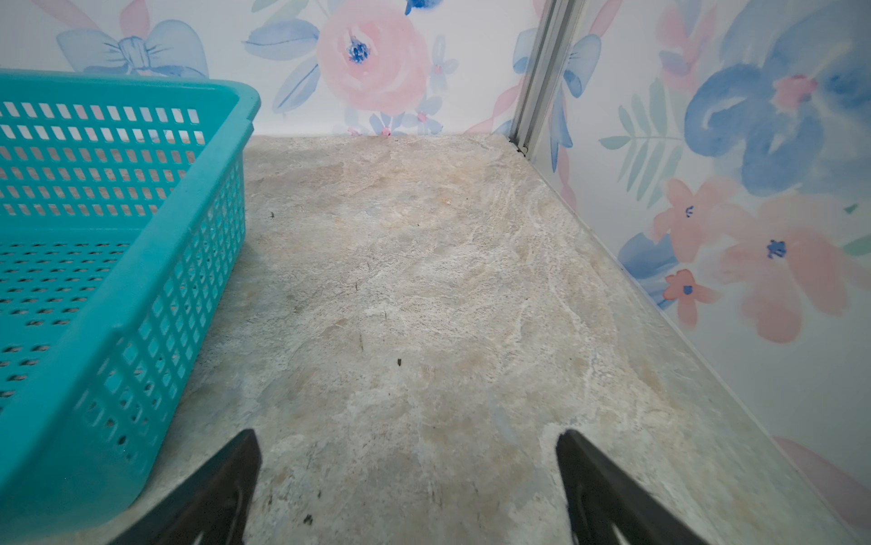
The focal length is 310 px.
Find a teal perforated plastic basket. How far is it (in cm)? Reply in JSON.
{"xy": [122, 194], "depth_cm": 25.5}
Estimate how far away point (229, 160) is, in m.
0.181
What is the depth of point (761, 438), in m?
0.202
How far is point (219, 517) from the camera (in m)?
0.067
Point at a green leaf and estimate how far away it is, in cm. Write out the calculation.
Location: (636, 99)
Endpoints: (633, 94), (646, 134)
Span in pixels = sqrt((646 - 633)^2 + (134 - 94)^2) = 42 px
Real span: about 4.2 cm
Distance = focal length * real span / span in pixels = 310 * 4.2 / 42 = 31.0 cm
